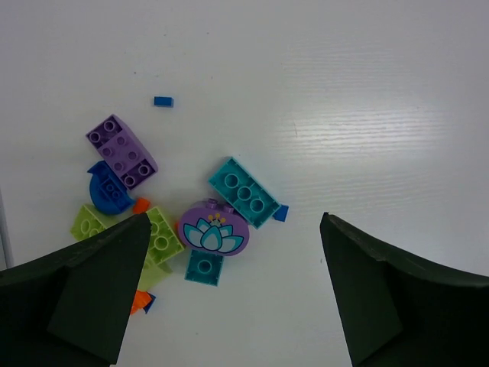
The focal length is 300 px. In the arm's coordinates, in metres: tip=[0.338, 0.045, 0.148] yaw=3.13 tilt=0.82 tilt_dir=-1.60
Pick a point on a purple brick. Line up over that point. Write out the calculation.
Purple brick: at (116, 143)
Going straight down, the gripper lands at: (236, 197)
Error right in the picture ≈ -0.104 m
Error up in the picture ≈ 0.049 m
Picture right, in the arm's axes = (cos(yaw), sin(yaw)) = (cos(3.13), sin(3.13)) = (-1.000, 0.012)
Picture up, in the arm's axes = (-sin(yaw), cos(yaw)) = (-0.012, -1.000)
Move = error right · picture right + error up · picture up = -0.104 · (-1.000, 0.012) + 0.049 · (-0.012, -1.000) = (0.103, -0.050) m
Goal = tip + move = (0.338, 0.045) + (0.103, -0.050) = (0.441, -0.005) m
Distance to move = √(0.103² + (-0.050)²) = 0.114 m
Lined up before the move (within 0.02 m)? 0.114 ≥ 0.02, so no
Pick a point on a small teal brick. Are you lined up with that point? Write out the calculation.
Small teal brick: at (231, 181)
Going straight down, the gripper lands at: (236, 197)
Error right in the picture ≈ -0.004 m
Error up in the picture ≈ 0.015 m
Picture right, in the arm's axes = (cos(yaw), sin(yaw)) = (cos(3.13), sin(3.13)) = (-1.000, 0.012)
Picture up, in the arm's axes = (-sin(yaw), cos(yaw)) = (-0.012, -1.000)
Move = error right · picture right + error up · picture up = -0.004 · (-1.000, 0.012) + 0.015 · (-0.012, -1.000) = (0.004, -0.015) m
Goal = tip + move = (0.338, 0.045) + (0.004, -0.015) = (0.342, 0.030) m
Distance to move = √(0.004² + (-0.015)²) = 0.016 m
Lined up (within 0.02 m)? 0.016 < 0.02, so yes
